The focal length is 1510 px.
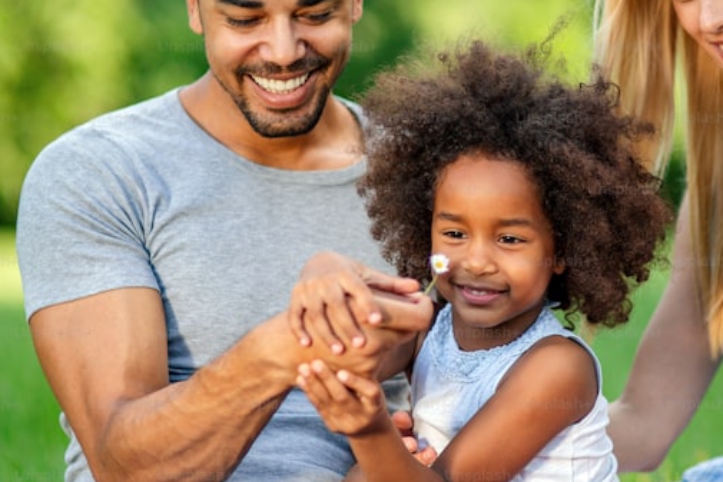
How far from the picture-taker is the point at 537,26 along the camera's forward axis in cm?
1930

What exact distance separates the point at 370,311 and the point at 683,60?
1.55 metres

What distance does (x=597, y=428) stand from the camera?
121 inches

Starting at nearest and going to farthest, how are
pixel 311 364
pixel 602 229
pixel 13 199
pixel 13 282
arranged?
pixel 311 364
pixel 602 229
pixel 13 282
pixel 13 199

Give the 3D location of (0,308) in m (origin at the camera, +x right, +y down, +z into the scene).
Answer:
(-2.48, 0.47, 10.66)

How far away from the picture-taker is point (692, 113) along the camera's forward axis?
12.4ft

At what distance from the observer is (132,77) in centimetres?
1936

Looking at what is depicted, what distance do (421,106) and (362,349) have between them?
0.88 meters

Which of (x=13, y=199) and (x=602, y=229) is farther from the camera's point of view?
(x=13, y=199)

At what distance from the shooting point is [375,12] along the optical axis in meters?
19.8

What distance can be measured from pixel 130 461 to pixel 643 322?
21.0 feet

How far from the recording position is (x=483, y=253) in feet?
10.1

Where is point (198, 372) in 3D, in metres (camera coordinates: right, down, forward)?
(-0.30, 0.24, 2.82)

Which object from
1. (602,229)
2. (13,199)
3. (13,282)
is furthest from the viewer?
(13,199)

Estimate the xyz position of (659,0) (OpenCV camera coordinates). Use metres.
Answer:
(0.72, -0.59, 3.66)

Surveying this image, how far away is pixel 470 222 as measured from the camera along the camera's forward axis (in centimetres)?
312

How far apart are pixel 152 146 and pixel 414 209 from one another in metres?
0.59

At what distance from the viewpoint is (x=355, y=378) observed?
103 inches

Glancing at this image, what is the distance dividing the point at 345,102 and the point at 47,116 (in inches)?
594

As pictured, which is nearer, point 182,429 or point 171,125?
point 182,429

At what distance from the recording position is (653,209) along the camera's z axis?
3304 millimetres

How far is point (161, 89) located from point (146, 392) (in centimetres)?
1679

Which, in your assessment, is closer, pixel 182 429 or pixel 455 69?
pixel 182 429
